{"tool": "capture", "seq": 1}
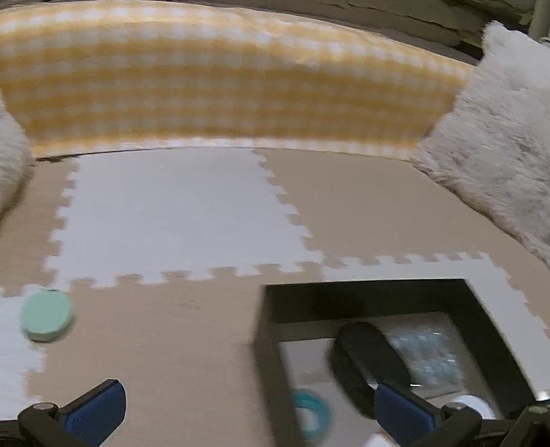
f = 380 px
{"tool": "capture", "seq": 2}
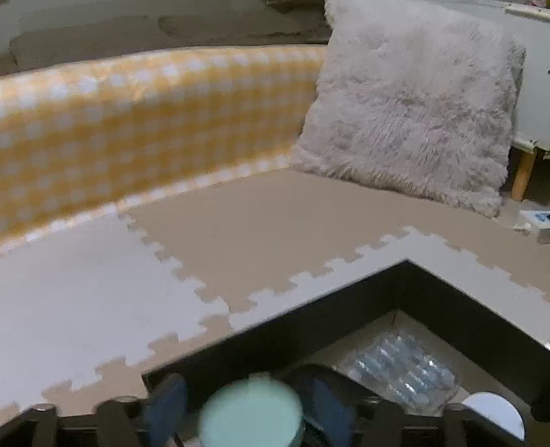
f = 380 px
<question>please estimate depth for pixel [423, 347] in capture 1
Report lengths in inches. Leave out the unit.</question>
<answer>12.5</answer>
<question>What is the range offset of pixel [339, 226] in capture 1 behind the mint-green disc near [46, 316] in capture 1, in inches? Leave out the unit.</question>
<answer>8.0</answer>
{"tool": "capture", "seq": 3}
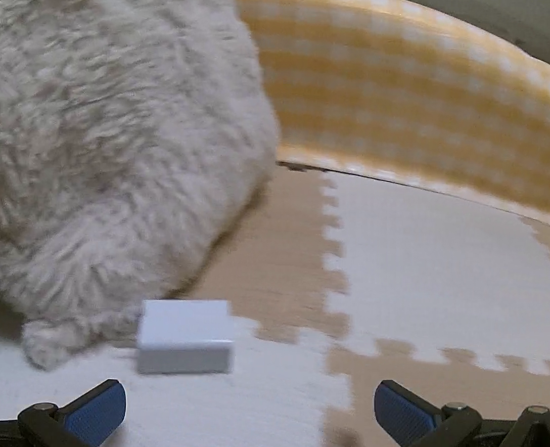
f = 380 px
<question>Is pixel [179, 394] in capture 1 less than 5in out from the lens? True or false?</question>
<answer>false</answer>
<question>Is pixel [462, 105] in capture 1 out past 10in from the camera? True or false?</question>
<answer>true</answer>
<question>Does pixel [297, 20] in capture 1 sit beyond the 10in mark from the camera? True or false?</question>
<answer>true</answer>
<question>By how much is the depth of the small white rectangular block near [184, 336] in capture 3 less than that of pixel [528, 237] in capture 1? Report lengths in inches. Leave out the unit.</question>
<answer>14.6</answer>
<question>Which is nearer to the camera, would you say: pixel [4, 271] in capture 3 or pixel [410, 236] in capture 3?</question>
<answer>pixel [4, 271] in capture 3</answer>
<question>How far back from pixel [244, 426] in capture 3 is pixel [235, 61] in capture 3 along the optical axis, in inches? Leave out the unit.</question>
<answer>4.5</answer>
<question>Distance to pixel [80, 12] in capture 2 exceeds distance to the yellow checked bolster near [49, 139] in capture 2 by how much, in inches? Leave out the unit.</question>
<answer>43.1</answer>
